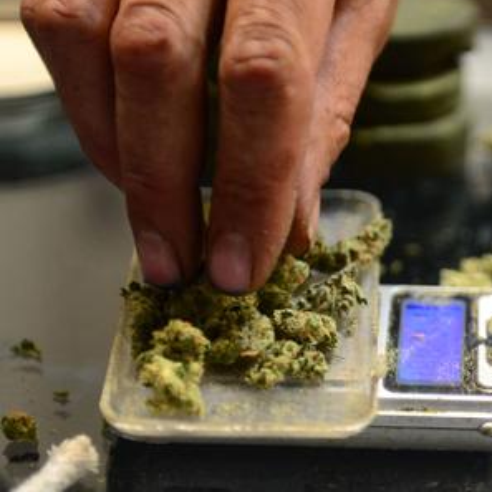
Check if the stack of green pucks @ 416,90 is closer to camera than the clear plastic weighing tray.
no
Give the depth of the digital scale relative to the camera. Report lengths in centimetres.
57.1
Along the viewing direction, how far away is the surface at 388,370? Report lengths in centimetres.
56.9
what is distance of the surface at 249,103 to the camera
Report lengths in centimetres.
51.8
